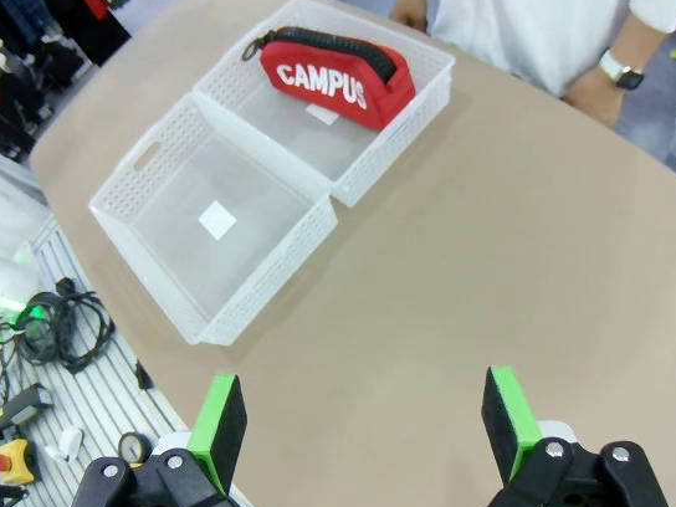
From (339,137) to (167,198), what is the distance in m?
0.260

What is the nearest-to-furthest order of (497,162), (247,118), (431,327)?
(431,327)
(497,162)
(247,118)

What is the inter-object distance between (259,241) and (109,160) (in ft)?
1.180

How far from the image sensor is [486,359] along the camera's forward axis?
42.2 centimetres

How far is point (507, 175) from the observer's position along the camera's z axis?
1.595 ft

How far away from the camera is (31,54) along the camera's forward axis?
1446mm

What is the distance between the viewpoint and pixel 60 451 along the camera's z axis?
2.051 ft

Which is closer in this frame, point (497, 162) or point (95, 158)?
point (497, 162)

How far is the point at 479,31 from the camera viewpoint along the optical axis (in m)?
0.597

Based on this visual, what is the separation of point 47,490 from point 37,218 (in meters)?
1.596

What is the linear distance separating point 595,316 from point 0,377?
1.067 metres

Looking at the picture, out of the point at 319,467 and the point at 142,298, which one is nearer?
the point at 319,467

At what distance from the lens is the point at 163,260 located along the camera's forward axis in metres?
0.575

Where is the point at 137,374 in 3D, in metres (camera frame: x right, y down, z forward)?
(-0.324, 0.194, 0.664)

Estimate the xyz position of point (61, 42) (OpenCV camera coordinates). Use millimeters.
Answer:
(-2185, -1640, 2809)

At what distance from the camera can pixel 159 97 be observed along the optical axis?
71.8 centimetres

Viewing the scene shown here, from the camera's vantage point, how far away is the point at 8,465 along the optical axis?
613 mm

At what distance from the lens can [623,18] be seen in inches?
18.06

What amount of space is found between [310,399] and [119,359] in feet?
1.401

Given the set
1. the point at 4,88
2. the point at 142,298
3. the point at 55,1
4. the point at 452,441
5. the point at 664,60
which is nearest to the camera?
the point at 452,441

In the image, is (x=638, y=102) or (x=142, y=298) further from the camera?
(x=638, y=102)

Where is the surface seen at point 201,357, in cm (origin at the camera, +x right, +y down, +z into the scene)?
(-16.1, 12.2, 50.9)

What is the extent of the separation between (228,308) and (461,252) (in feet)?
0.817
